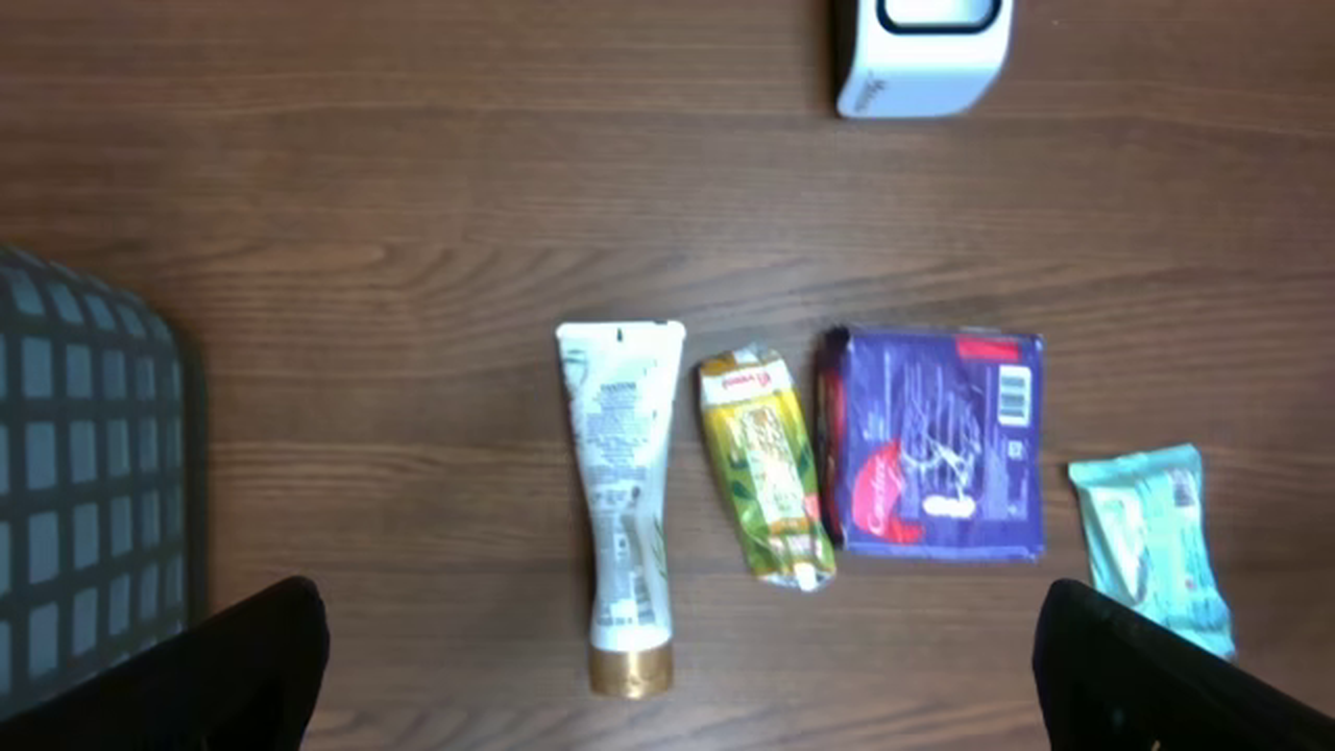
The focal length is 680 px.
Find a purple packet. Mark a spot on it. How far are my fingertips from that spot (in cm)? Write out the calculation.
Where the fingertips would meet: pixel (664, 619), depth ≈ 9.5 cm
Purple packet: pixel (929, 420), depth ≈ 37.3 cm
Forward = object depth - fingertip depth = 37.3 - 9.5 = 27.8 cm
Right of the fingertips ≈ 14.3 cm
Down from the fingertips ≈ -1.1 cm
Straight-line distance = √(forward² + right² + down²) = √(27.8² + 14.3² + (-1.1)²) = 31.3 cm
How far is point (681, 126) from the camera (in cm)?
43.4
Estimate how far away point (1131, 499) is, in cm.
41.4
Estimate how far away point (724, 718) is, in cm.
42.1
